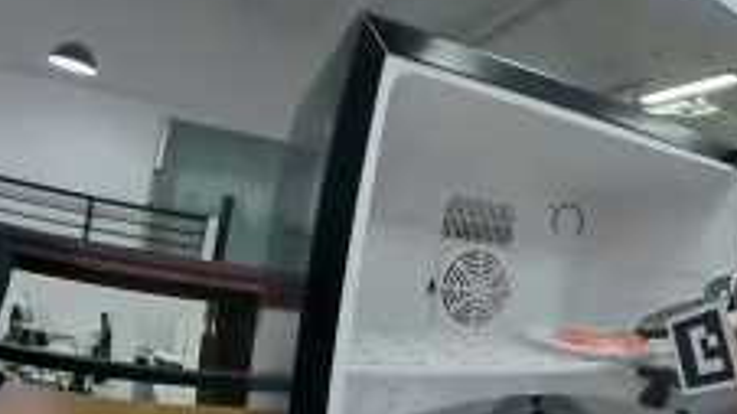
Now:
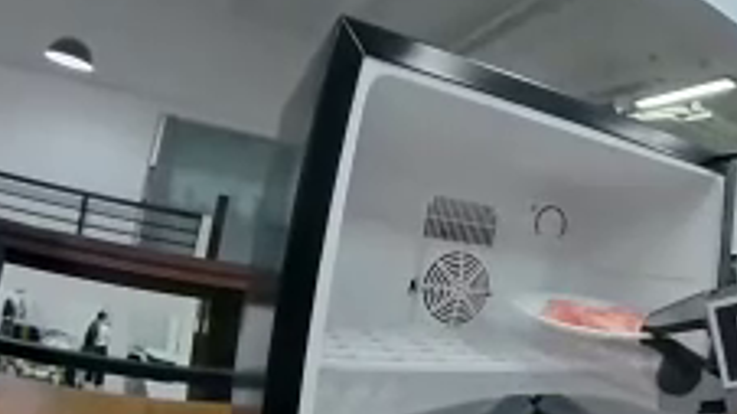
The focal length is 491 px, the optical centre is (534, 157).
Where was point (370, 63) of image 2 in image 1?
[392, 61]
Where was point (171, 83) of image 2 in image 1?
[174, 85]
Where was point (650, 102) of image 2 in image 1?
[654, 98]
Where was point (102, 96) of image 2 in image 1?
[106, 99]
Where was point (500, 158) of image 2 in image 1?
[520, 156]
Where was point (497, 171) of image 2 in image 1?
[515, 169]
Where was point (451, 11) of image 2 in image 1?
[455, 8]
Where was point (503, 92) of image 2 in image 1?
[527, 89]
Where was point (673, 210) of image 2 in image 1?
[694, 206]
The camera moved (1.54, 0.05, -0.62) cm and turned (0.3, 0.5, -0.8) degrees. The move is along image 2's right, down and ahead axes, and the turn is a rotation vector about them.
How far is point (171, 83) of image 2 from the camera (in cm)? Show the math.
In image 1: (174, 85)
Lens distortion: too large to triangulate
Estimated depth ≈ 395.8 cm
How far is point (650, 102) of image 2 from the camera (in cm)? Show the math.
In image 1: (654, 98)
Lens distortion: small
Corrected for the turn = (654, 98) rotated by (-0.3, -0.5, 0.8) degrees = (650, 102)
Parallax in x = 650 - 650 = 0 px, too small to triangulate
Estimated depth ≈ 463.8 cm
